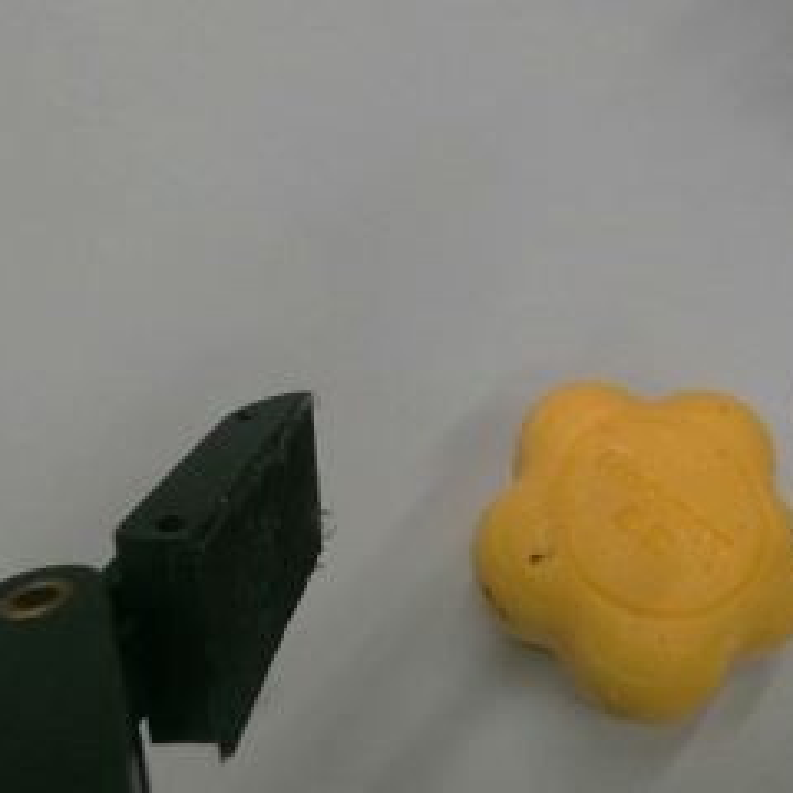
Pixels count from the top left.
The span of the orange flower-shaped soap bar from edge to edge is 2.4 inches.
